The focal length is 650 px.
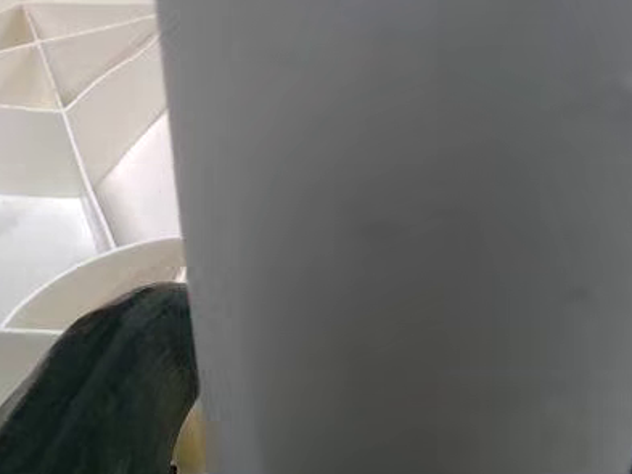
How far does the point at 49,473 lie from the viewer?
0.057 meters

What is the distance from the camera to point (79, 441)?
6.0 centimetres

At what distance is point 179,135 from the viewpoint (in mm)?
59

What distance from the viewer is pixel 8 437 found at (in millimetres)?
60

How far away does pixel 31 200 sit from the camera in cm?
26.0

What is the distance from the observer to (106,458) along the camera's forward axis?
6.4cm

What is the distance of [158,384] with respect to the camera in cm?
7.6
